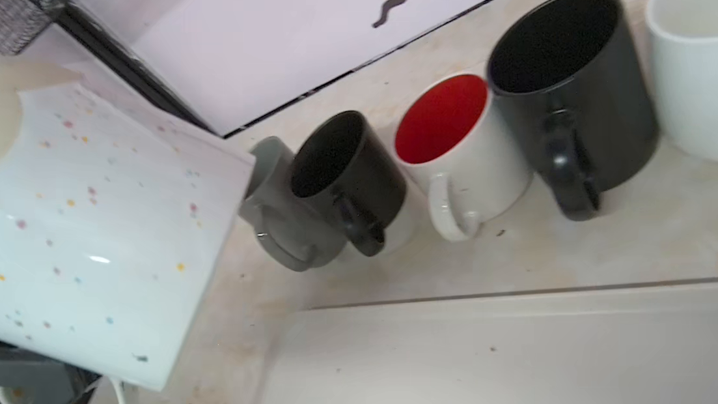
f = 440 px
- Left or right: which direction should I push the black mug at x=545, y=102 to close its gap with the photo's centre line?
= left
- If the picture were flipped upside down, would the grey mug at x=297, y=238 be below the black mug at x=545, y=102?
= no
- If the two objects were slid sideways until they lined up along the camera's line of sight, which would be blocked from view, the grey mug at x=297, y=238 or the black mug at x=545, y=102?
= the grey mug
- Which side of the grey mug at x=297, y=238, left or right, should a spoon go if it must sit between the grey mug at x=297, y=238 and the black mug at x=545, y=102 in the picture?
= right
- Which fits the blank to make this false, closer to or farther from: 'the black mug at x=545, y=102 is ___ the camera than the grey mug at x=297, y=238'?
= farther from
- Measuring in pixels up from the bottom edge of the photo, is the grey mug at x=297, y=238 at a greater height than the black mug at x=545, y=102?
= no
